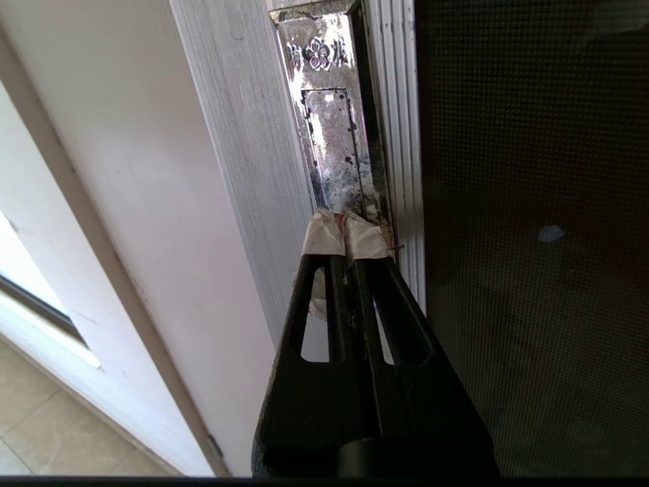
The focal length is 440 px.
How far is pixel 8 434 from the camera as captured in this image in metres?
1.840

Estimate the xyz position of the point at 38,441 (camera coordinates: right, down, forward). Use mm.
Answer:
(-1229, 851, 1799)

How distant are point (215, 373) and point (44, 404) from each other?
1.638 meters

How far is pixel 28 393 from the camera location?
6.573 ft

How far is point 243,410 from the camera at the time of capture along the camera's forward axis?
0.864 meters

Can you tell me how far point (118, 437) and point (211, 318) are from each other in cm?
140.4

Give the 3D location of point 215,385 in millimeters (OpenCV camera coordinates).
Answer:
(-222, 289, 869)

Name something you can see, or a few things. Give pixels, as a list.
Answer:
- shiny latch (335, 145)

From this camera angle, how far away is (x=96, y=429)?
179.9 cm

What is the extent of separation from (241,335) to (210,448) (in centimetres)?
66.1

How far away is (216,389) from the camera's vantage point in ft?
2.888

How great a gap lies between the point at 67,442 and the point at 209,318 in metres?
1.578

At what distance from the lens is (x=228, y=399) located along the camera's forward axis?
879mm

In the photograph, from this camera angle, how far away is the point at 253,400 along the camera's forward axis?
808 millimetres

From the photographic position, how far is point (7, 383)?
6.757 feet
